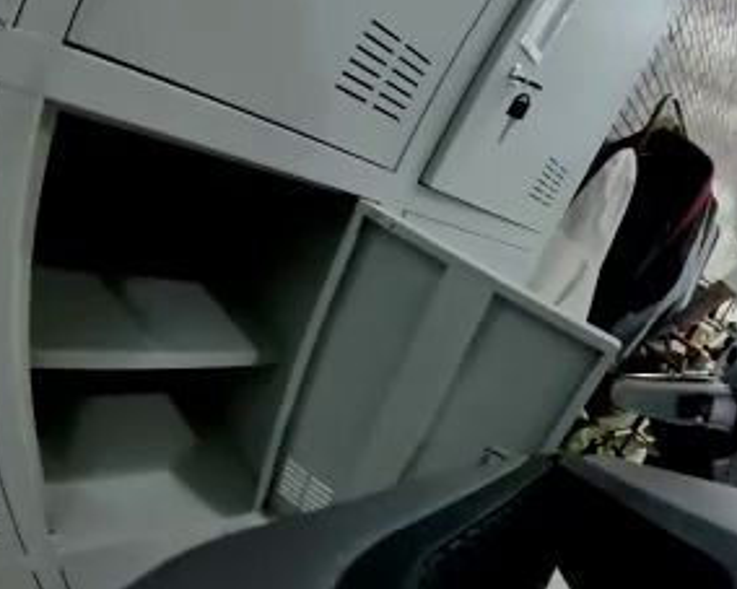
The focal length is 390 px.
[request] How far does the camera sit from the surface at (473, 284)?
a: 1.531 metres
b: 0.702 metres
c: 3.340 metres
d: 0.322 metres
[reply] d
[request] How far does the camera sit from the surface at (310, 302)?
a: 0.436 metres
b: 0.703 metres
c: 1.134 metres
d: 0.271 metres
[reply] a
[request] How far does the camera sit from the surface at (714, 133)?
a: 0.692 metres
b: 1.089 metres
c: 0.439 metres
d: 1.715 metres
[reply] d
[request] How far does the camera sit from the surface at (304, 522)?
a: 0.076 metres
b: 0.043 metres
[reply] a
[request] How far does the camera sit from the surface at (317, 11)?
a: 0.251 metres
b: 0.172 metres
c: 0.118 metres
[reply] a
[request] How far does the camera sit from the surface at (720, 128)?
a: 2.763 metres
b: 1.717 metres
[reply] b
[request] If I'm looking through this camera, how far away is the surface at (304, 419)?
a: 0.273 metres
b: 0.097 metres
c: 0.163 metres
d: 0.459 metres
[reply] d
